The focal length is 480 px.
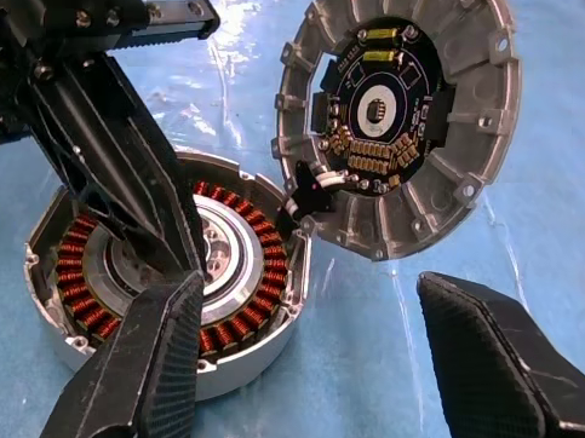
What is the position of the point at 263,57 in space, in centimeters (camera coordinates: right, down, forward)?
(-1.9, -10.6, 31.6)

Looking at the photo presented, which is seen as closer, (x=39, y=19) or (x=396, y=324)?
(x=39, y=19)

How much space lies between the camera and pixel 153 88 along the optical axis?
0.883 ft

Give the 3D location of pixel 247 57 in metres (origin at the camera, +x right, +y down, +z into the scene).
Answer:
(-0.029, -0.105, 0.312)

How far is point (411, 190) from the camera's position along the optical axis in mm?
136

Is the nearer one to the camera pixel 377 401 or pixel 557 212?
pixel 377 401

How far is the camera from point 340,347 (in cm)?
17.8

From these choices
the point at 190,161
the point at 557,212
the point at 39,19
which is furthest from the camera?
the point at 557,212

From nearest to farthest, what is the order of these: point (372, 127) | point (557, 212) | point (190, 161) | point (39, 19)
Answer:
point (39, 19) < point (372, 127) < point (190, 161) < point (557, 212)

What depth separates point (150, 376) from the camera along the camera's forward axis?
0.214 feet

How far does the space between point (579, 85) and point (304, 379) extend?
340 millimetres

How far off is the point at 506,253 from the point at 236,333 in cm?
14.9

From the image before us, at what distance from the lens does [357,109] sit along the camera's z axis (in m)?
0.156

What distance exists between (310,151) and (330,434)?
9.6 cm

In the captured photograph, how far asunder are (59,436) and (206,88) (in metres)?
0.247

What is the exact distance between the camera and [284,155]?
0.584 feet

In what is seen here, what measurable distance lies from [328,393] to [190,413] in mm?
90

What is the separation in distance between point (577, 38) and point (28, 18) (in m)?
0.473

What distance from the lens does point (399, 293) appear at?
20.2 cm

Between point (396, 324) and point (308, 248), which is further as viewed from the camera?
point (396, 324)

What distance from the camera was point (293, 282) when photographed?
0.159 metres

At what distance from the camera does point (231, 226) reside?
0.558 ft

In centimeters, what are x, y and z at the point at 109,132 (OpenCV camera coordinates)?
(-5.1, -2.4, 13.0)
